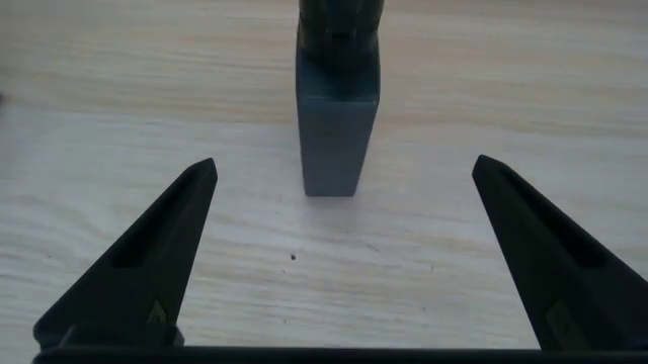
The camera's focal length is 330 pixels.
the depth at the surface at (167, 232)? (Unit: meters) About 0.085 metres.
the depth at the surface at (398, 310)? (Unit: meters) About 0.186 metres.
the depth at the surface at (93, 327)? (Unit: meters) About 0.060 metres.
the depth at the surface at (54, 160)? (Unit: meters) About 0.218 metres.
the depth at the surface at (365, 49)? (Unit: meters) About 0.122 metres.
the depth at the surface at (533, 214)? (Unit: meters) About 0.091 metres.
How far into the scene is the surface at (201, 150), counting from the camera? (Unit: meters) About 0.226 metres.
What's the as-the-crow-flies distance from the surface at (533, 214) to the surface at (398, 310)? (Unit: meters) About 0.116 metres.
